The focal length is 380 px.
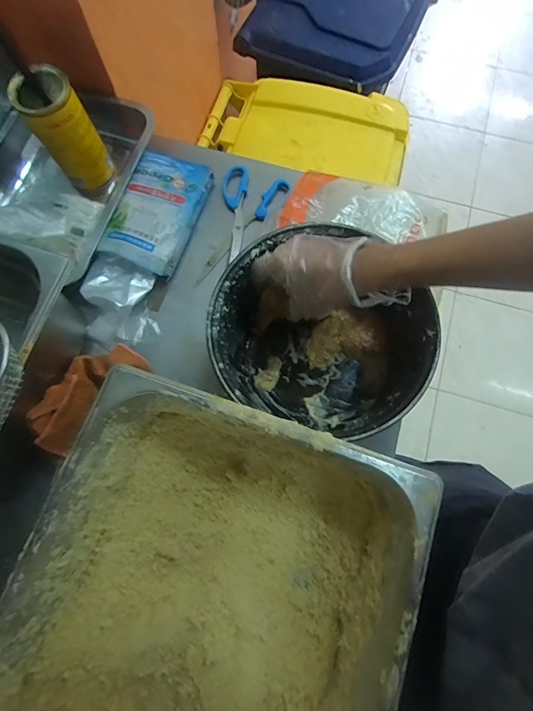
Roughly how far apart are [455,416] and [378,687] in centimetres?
115.3

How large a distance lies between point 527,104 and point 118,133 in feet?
6.670

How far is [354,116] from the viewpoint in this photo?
86.0 cm

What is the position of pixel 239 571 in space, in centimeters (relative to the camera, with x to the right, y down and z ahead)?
(-3.0, 24.1, 42.3)

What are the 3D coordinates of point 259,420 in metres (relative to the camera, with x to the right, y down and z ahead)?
(-0.006, 0.059, 0.345)

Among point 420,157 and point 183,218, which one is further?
point 420,157

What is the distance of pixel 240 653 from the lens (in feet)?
1.299

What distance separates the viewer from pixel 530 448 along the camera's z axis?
1.252 m

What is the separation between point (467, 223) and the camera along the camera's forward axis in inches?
59.56

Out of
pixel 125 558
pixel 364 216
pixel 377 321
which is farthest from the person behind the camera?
pixel 364 216

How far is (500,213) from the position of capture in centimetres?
152.0

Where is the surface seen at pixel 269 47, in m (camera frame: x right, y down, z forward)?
(0.008, -0.752, 0.923)

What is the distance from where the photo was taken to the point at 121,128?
1.893 feet

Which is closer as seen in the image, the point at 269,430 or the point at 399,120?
the point at 269,430

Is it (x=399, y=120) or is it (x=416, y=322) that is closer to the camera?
(x=416, y=322)

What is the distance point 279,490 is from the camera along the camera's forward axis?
1.469 ft

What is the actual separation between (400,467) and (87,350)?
1.347 feet

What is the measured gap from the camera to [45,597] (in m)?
0.347

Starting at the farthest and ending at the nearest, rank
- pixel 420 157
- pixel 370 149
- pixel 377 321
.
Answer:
pixel 420 157, pixel 370 149, pixel 377 321

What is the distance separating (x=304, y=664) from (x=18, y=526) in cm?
36.4

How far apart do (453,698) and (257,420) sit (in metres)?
0.251

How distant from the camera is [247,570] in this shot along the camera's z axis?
16.76 inches

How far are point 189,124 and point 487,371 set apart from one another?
1.272 meters
